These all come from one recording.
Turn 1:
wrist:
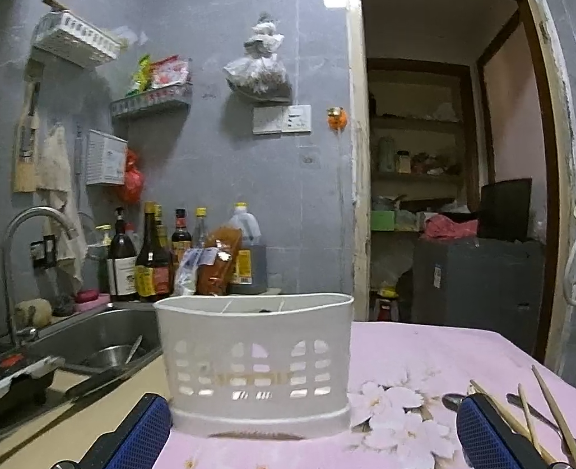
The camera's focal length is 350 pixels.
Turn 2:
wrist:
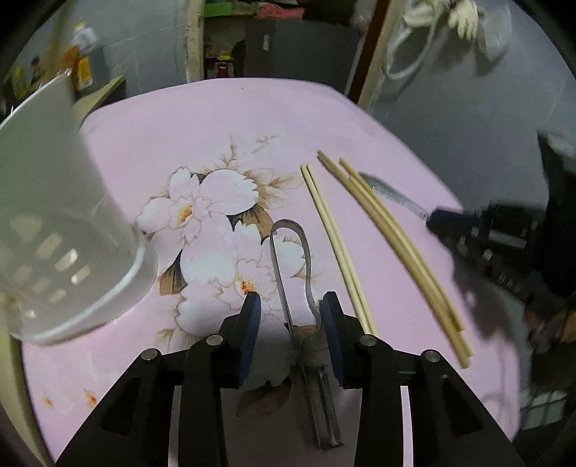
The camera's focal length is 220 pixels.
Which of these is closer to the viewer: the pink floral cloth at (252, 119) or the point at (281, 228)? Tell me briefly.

Looks like the point at (281, 228).

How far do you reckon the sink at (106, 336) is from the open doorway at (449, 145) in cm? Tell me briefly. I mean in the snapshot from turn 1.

Roughly 228 cm.

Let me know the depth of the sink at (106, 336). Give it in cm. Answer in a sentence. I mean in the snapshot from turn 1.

Its depth is about 78 cm.

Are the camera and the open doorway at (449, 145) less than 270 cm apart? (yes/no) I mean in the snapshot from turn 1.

yes

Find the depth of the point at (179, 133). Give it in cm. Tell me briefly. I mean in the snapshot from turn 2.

20 cm from the camera.

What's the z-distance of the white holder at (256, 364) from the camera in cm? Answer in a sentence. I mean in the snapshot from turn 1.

The camera is 28 cm from the white holder at (256, 364).

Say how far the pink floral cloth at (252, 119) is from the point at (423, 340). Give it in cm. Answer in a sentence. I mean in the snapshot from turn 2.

It's about 28 cm.

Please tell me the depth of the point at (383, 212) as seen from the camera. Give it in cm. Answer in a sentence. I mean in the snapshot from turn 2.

Its depth is about 17 cm.

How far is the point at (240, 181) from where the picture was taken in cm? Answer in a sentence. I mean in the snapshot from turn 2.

It's 17 cm away.

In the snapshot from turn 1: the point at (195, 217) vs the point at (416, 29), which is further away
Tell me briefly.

The point at (416, 29), I'd say.

